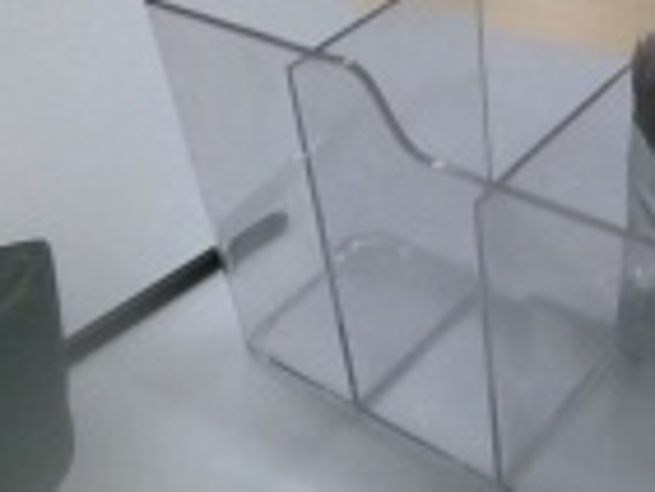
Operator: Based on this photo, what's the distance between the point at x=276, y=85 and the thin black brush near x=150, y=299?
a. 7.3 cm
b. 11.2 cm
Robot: b
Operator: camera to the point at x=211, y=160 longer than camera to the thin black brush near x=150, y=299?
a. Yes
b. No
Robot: b
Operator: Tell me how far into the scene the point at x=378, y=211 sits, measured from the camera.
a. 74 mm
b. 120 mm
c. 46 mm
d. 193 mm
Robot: d
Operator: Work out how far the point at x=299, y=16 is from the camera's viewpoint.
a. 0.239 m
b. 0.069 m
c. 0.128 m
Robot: a
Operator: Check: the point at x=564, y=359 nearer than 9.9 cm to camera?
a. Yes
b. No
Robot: b
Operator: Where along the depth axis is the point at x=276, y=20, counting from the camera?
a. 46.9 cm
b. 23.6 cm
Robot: b
